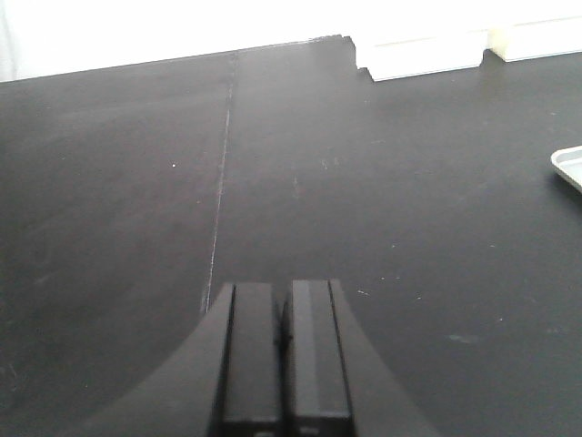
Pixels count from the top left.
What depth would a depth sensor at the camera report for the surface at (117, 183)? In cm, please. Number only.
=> 43.8
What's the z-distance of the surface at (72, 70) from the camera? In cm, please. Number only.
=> 73.9
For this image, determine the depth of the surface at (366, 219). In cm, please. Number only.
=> 34.6
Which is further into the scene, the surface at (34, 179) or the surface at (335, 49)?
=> surface at (335, 49)
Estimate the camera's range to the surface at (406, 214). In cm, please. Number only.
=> 34.5
